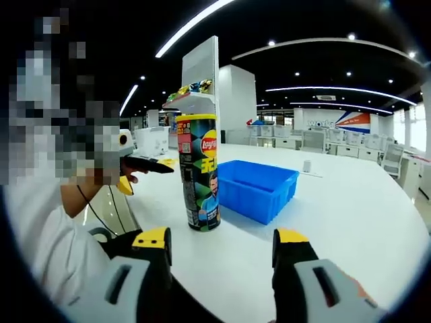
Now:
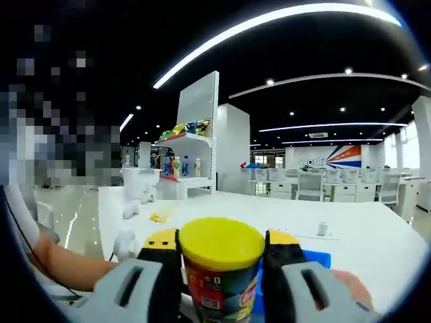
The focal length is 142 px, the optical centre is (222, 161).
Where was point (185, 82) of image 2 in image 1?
[186, 48]
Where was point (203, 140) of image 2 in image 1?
[207, 97]
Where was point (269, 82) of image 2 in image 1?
[270, 43]
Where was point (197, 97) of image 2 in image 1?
[199, 61]
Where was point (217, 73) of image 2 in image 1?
[216, 37]
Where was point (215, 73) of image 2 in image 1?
[214, 38]
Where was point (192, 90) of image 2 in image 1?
[193, 55]
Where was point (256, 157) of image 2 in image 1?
[265, 117]
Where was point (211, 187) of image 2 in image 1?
[217, 139]
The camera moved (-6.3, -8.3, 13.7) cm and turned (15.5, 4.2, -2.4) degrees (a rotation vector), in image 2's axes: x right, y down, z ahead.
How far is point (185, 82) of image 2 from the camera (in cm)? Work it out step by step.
Match in image 1: (186, 48)
Lens distortion: too large to triangulate
Depth by eye ≈ 273.6 cm
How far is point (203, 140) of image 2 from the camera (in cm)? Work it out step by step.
Match in image 1: (207, 97)
Lens distortion: too large to triangulate
Depth by eye ≈ 126.0 cm
